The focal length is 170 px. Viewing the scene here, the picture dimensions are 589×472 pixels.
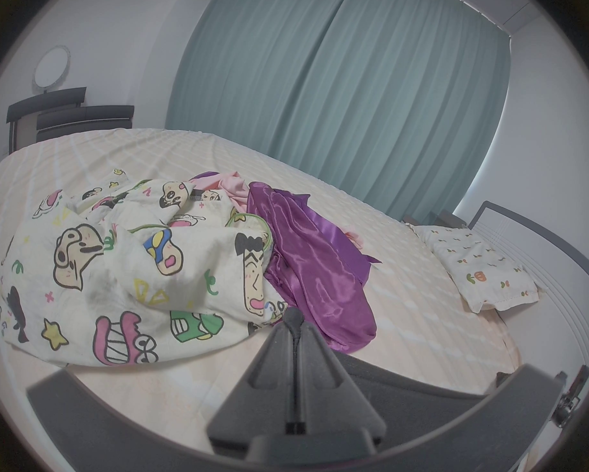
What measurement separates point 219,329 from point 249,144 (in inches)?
62.88

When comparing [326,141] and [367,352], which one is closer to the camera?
[367,352]

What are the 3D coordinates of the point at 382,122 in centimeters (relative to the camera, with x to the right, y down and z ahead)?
(64.4, -83.5, 99.5)

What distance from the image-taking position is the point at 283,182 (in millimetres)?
590

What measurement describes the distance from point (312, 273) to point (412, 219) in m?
1.387

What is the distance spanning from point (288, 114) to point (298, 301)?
4.849ft

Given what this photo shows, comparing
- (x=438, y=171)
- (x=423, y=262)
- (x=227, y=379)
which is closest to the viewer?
(x=227, y=379)

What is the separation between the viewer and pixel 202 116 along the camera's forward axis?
4.641 ft

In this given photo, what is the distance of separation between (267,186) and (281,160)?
1.249 m

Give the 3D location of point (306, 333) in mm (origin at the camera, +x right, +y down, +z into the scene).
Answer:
(6, 50, 78)

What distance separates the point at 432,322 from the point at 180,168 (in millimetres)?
668

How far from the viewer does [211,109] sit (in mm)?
1358

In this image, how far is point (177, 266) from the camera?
9.7cm

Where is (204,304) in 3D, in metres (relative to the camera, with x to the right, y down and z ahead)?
(-0.072, 0.055, 0.118)

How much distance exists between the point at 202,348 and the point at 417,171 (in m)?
1.525

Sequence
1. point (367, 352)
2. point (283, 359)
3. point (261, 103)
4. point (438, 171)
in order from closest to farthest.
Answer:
point (283, 359) → point (367, 352) → point (438, 171) → point (261, 103)

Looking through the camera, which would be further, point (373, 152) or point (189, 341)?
point (373, 152)

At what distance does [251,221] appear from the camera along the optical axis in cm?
18.6

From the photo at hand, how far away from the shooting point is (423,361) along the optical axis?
160 millimetres

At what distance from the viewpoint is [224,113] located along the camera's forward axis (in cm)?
133.5

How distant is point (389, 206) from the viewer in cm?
123.0

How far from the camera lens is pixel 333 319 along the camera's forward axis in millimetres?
147

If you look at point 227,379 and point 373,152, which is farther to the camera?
point 373,152
